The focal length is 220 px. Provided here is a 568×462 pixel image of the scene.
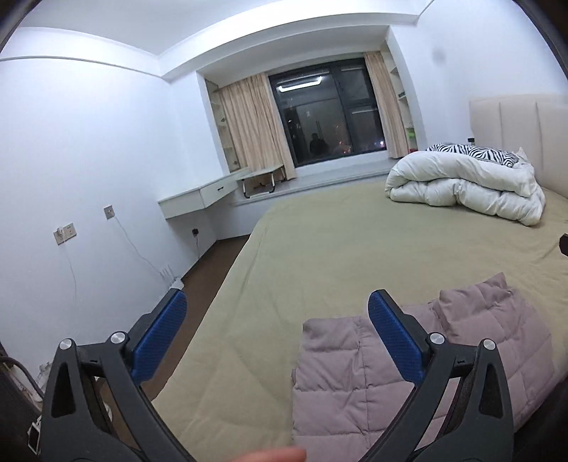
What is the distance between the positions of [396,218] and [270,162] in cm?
242.8

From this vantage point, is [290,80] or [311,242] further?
[290,80]

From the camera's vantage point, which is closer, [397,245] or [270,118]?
[397,245]

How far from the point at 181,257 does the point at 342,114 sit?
111.26 inches

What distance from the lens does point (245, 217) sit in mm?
2517

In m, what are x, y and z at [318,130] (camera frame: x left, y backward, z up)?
(-0.560, -2.890, 1.496)

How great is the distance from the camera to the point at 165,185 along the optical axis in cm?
196.6

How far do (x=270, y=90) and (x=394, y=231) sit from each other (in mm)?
2782

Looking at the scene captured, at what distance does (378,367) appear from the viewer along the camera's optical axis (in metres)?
0.255

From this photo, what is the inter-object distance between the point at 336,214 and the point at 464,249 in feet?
2.100

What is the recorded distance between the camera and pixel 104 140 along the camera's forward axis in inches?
49.41

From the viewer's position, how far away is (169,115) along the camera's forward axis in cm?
201.4

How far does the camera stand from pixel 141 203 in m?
1.660

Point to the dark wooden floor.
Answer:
(213, 259)

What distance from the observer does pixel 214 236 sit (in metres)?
2.707

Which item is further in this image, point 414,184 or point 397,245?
point 414,184

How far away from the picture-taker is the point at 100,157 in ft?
4.045

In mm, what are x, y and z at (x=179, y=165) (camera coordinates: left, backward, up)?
(1118, -2164, 755)
